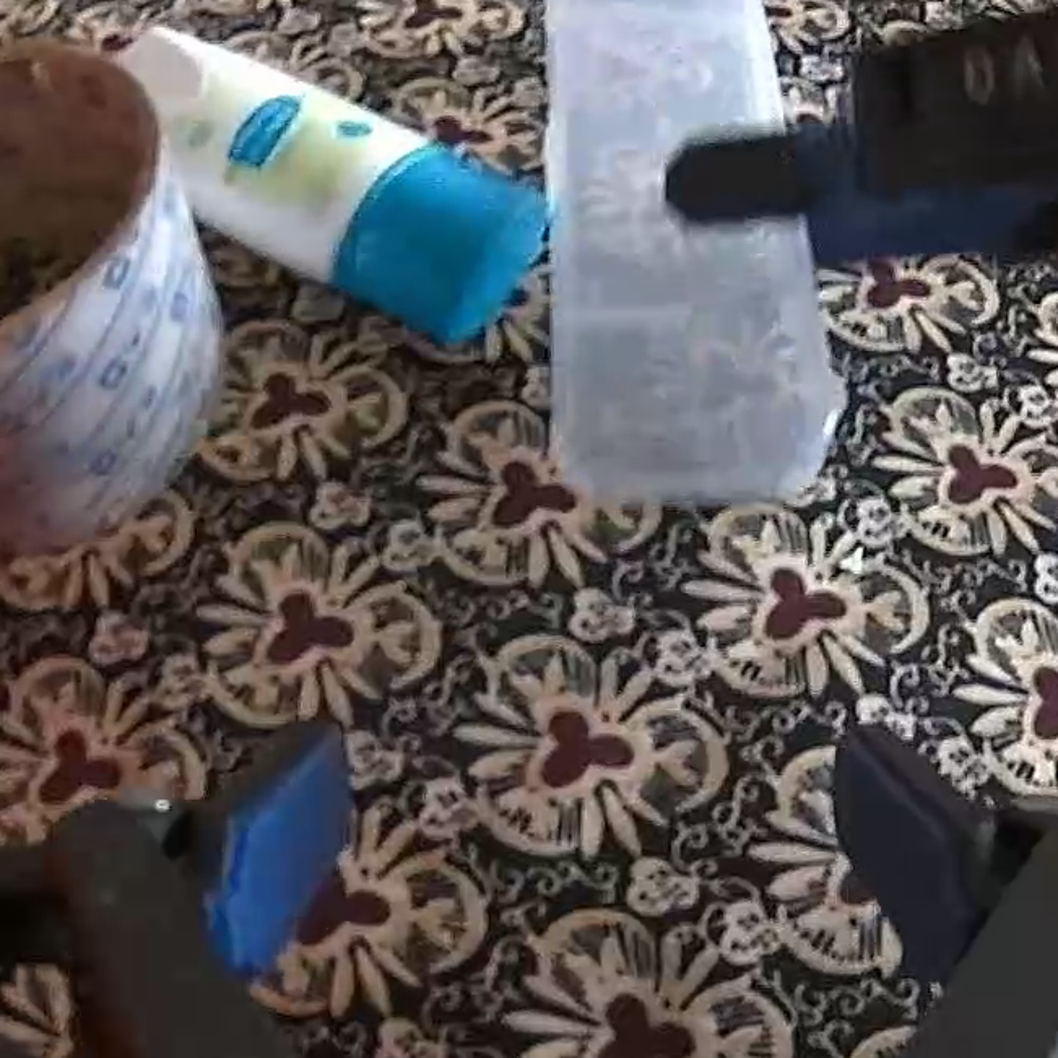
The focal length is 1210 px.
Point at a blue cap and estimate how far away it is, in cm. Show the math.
Location: (441, 238)
Edge pixels: (365, 198), (521, 282)
Apparent size = sqrt((521 - 365)^2 + (282 - 198)^2) = 177 px
Actual size ≈ 3.6 cm
Depth = focal length * actual size / apparent size = 1210 * 3.6 / 177 = 24.6 cm
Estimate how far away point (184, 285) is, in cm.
20.7
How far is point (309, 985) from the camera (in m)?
0.175
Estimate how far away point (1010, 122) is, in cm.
14.3
